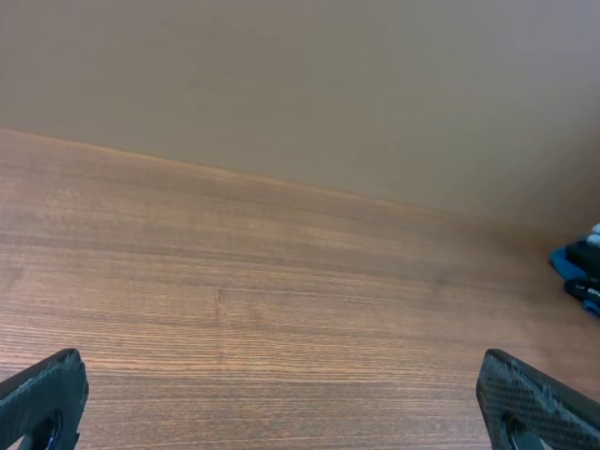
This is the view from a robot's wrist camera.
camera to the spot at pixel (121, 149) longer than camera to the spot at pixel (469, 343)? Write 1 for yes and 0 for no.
1
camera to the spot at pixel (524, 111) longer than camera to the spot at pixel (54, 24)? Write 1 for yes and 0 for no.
1
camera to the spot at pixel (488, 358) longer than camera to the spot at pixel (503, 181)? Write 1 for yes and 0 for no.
0
